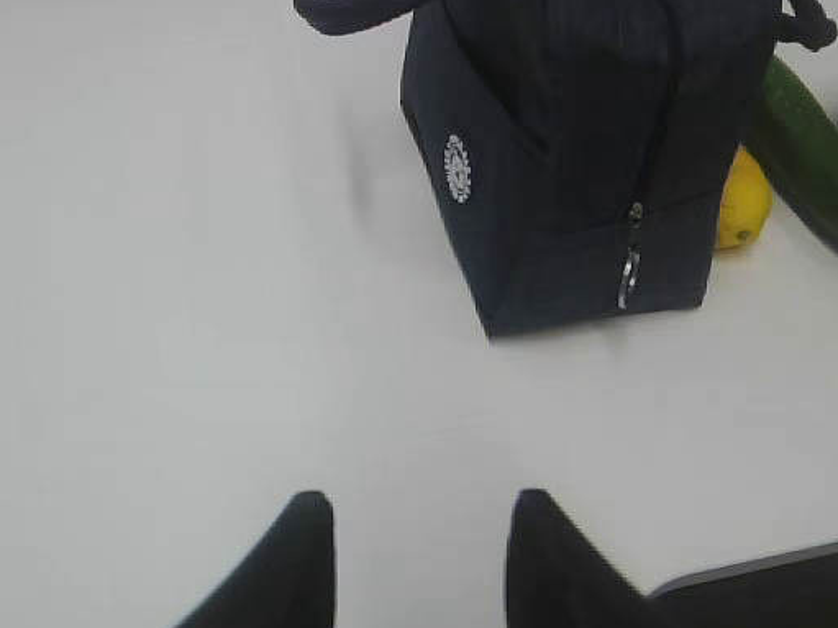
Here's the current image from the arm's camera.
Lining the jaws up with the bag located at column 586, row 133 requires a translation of 0.07 m to the right and 0.03 m up.
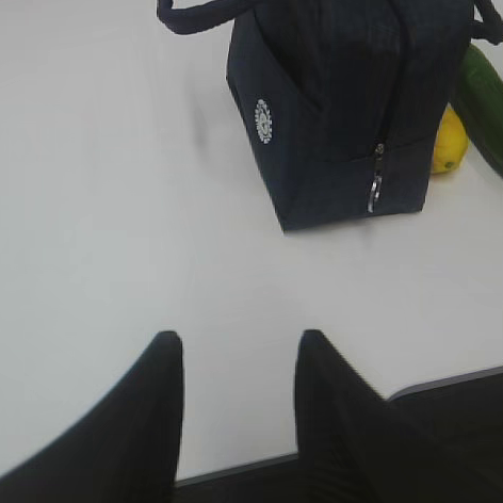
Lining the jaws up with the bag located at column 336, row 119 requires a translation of 0.07 m to the right and 0.02 m up.
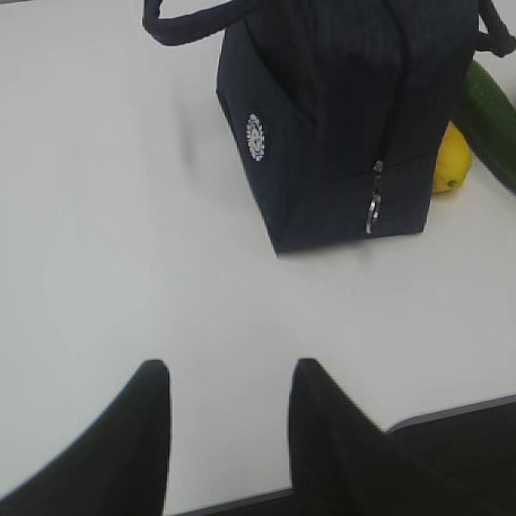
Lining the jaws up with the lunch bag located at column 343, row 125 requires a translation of 0.07 m to the right and 0.03 m up.
